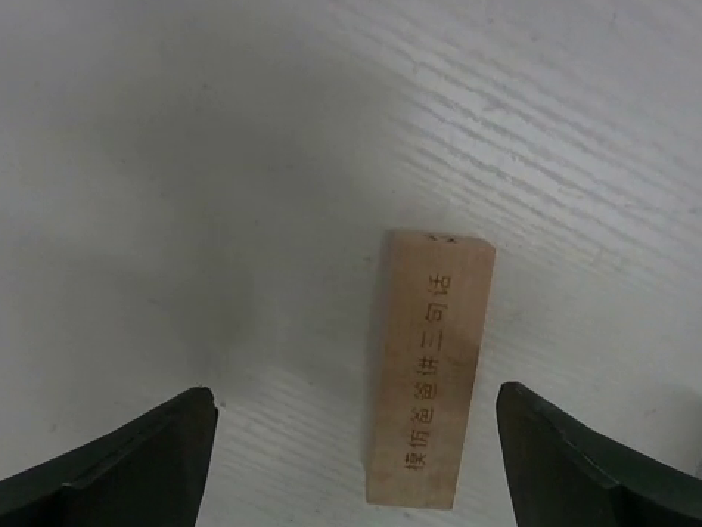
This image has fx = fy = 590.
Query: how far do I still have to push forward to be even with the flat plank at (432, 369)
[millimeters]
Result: Something like 6 millimeters.
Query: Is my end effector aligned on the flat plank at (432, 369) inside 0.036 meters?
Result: Yes
